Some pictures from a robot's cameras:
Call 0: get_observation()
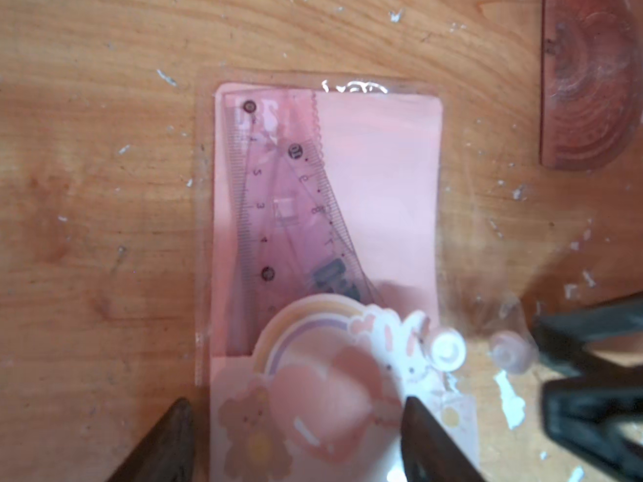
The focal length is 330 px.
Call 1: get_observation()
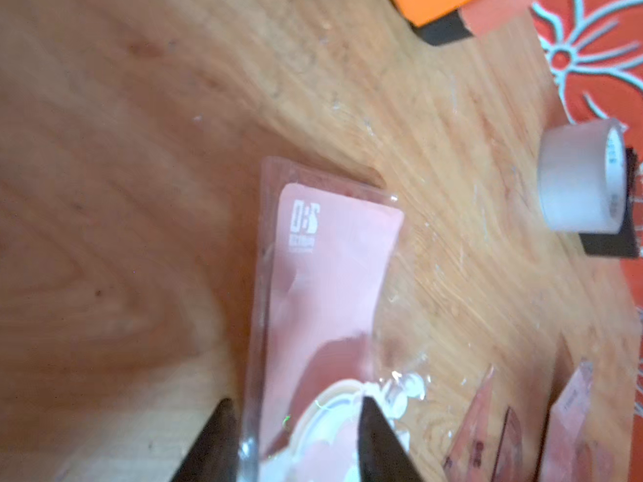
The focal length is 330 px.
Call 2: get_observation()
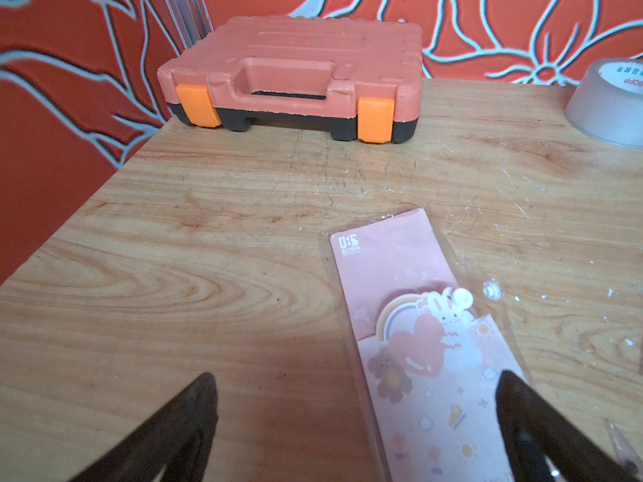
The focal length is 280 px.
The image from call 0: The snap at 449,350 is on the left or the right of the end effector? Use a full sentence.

The side of the gripper that the snap at 449,350 is on is the right.

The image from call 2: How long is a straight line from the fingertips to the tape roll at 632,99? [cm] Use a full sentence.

The tape roll at 632,99 is located 35 cm from the end effector's fingertips.

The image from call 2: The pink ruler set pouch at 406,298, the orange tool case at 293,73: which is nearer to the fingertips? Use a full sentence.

If you compare the pink ruler set pouch at 406,298 and the orange tool case at 293,73, the one nearest the gripper jaws is the pink ruler set pouch.

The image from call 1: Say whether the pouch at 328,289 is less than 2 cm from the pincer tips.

no

